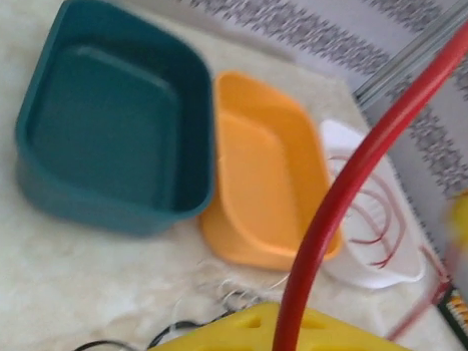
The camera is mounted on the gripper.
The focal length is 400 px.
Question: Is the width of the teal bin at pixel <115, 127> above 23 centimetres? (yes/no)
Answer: no

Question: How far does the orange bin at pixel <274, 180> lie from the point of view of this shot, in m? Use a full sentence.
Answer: The distance between the lens and the orange bin at pixel <274, 180> is 0.531 metres.

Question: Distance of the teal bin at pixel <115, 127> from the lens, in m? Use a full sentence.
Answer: Seen from the camera, the teal bin at pixel <115, 127> lies at a depth of 0.411 metres.

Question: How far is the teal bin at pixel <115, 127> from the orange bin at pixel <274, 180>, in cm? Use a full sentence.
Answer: The distance separating the teal bin at pixel <115, 127> and the orange bin at pixel <274, 180> is roughly 21.1 centimetres.

